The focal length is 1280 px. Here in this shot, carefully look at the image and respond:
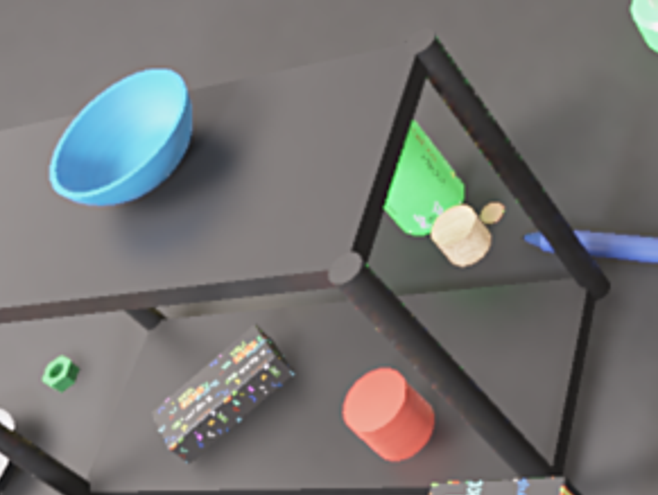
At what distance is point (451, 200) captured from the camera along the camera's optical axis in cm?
99.4

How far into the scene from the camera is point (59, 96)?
148.4cm

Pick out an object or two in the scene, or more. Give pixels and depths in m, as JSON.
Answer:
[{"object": "bowl", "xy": [125, 141], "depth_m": 0.816}, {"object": "cylinder", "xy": [462, 236], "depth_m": 0.950}]

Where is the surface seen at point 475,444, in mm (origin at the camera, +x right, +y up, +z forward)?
(97, -130, 844)

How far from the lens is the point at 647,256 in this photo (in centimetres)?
86.0

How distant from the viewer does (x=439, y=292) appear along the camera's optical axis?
3.099ft

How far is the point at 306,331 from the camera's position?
1.00m

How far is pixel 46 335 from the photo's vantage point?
1.22 metres

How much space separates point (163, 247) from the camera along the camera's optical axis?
73.7 centimetres

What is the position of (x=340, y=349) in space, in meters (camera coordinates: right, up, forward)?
(0.009, -0.076, 0.968)

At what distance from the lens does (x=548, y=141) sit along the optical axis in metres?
1.00
